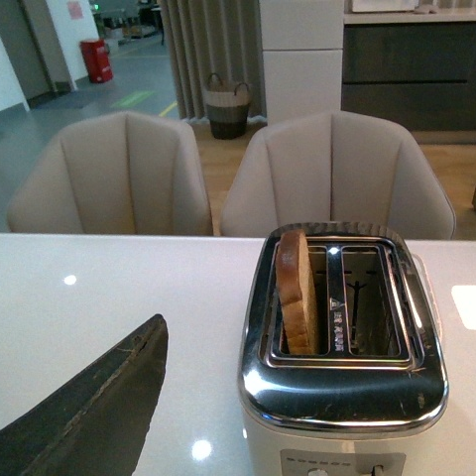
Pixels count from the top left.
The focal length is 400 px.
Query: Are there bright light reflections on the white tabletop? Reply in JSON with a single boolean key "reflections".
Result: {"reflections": true}
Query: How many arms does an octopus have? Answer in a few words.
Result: Eight arms
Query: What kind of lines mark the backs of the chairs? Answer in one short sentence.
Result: The chair backs have vertical seams dividing them into padded panels.
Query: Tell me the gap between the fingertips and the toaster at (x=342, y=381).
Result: 18.6 cm
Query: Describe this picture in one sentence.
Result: A toaster with a slice of bread in one slot sits on a white table, with two light-coloured chairs behind it and a dark gripper finger at the lower left.
